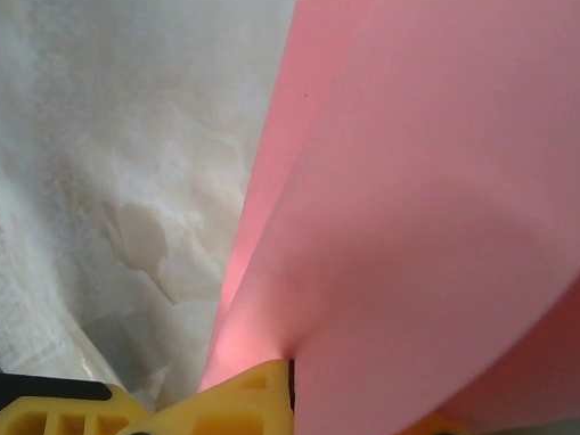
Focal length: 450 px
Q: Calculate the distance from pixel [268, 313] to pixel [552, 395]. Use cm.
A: Around 5.4 cm.
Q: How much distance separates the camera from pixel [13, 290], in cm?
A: Around 27.8 cm.
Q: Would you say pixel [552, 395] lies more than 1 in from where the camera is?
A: Yep.
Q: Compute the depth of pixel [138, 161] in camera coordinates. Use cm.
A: Around 12.9 cm.
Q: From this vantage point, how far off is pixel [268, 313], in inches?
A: Around 3.8 in.
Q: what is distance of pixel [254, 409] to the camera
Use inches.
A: Around 2.8 in.
